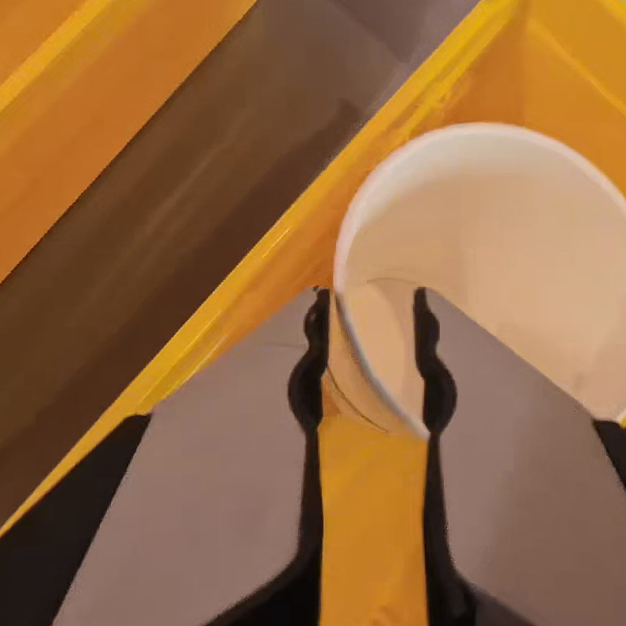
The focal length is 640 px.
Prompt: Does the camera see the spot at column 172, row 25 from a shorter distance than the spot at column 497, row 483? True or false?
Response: False

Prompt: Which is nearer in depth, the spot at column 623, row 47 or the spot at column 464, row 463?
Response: The spot at column 464, row 463

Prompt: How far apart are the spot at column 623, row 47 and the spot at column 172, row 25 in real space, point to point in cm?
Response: 14.5 cm

